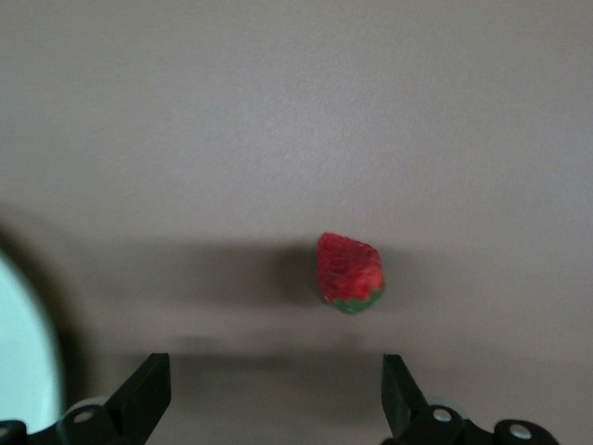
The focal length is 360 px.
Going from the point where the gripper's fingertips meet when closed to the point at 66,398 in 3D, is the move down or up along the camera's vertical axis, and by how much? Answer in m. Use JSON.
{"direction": "down", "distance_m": 0.024}

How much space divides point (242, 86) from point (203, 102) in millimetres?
20

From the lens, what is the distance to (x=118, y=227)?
6.93 inches

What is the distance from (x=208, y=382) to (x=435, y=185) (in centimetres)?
15.2

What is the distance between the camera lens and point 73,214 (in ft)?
0.573

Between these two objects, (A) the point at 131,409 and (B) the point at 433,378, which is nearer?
(A) the point at 131,409

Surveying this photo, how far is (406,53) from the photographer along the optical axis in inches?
6.89

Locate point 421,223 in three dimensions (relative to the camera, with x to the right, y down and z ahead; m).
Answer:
(0.061, -0.001, 0.181)

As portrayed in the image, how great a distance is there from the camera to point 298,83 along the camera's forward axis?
174mm

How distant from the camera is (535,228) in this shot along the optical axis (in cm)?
18.2

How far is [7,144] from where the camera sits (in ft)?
0.565

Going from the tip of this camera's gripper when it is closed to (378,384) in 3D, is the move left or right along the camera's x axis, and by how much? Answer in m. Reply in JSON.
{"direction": "right", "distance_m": 0.051}

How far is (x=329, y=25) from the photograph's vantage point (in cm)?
17.3

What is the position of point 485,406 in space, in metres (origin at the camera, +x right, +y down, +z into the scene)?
(0.098, 0.095, 0.188)

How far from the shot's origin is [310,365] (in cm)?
18.3

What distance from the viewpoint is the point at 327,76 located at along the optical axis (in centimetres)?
17.5

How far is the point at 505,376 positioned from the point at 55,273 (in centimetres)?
23.6

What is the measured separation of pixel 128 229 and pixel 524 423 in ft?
0.571

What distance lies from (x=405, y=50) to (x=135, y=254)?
6.55 inches

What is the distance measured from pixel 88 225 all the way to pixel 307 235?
10.8cm

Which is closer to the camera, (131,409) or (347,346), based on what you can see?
(131,409)

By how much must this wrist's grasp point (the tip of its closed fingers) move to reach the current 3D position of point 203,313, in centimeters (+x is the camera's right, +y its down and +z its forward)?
(-3.8, -1.8, 1.6)

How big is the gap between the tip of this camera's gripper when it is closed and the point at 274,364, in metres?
0.021

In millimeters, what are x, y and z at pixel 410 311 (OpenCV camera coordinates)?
(57, 44, 183)
